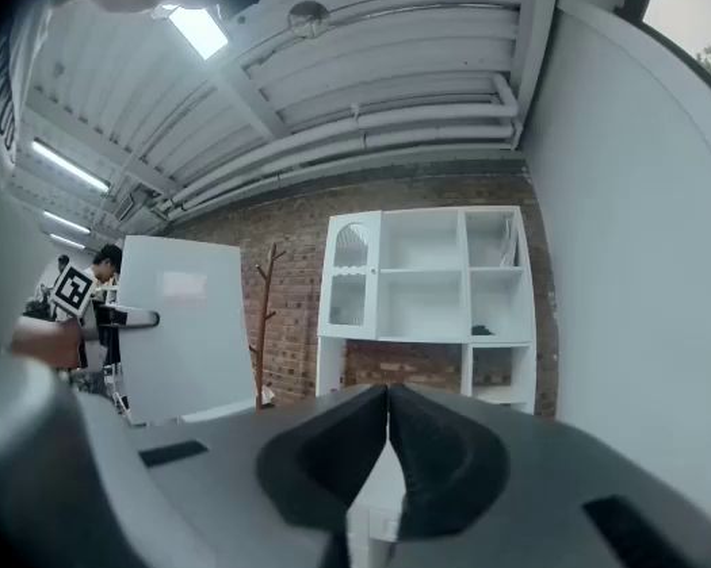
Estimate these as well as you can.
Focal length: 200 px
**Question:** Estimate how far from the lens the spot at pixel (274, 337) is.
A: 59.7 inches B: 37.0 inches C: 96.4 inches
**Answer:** A: 59.7 inches

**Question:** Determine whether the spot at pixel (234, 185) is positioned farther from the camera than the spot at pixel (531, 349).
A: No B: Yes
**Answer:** B: Yes

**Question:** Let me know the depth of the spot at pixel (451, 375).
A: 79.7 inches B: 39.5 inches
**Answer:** B: 39.5 inches

